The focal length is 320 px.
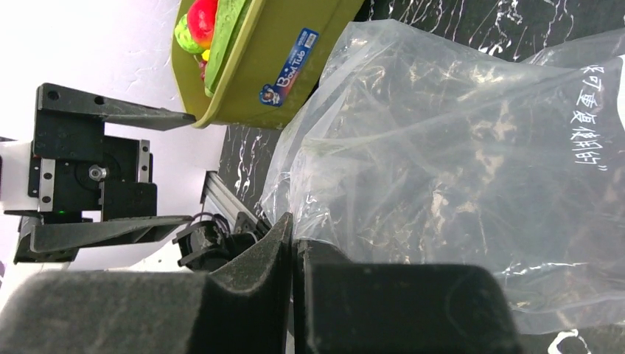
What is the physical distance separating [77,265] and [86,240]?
0.604 metres

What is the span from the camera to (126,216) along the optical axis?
304 millimetres

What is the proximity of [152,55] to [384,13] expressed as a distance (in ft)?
1.627

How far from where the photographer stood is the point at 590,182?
246 mm

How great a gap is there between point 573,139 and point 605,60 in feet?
0.204

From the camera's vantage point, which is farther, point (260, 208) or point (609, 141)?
point (260, 208)

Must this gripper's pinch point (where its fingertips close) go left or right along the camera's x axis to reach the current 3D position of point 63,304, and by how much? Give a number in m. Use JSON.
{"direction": "left", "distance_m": 0.017}

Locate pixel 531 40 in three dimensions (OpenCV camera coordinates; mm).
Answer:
(197, -126, 284)

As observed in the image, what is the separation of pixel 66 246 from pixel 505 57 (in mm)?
421

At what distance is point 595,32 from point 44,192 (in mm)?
467

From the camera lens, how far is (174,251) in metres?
0.522

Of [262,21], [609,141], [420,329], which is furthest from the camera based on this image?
[262,21]

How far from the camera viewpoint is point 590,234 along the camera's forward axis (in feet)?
0.810

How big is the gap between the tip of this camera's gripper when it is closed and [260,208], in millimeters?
496

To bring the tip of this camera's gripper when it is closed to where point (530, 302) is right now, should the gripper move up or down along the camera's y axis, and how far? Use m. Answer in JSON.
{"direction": "down", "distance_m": 0.086}

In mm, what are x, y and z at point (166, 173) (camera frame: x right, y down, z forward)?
(-358, -16, 781)

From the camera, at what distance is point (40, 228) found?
0.820ft

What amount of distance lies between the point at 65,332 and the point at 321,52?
0.450 metres

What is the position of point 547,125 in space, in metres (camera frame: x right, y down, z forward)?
(0.195, -0.046, 0.263)

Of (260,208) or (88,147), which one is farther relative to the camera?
(260,208)

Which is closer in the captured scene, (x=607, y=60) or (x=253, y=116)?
(x=607, y=60)

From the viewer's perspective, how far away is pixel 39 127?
26.2cm

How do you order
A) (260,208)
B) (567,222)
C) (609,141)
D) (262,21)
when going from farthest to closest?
1. (260,208)
2. (262,21)
3. (567,222)
4. (609,141)

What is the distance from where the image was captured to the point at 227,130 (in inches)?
30.35

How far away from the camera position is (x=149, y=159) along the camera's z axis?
335 millimetres

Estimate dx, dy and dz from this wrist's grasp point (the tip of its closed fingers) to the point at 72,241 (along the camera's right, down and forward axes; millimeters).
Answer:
(-188, 33, 109)

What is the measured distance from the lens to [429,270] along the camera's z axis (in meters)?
0.034
